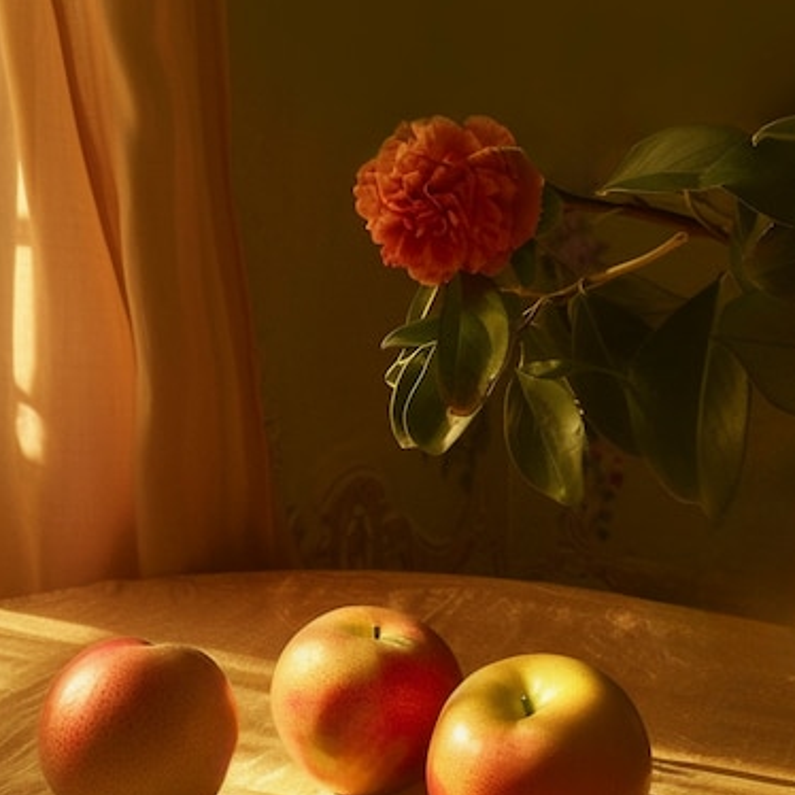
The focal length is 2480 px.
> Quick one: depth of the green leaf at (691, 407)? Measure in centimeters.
100.4
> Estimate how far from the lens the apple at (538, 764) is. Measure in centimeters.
100.3
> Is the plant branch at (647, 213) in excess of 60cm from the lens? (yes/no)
Yes.
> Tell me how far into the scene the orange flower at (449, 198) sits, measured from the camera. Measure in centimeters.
98.4
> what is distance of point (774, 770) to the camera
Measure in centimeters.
115.2
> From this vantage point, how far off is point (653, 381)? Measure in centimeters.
100.8
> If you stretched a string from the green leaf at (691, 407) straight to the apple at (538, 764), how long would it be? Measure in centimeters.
15.7
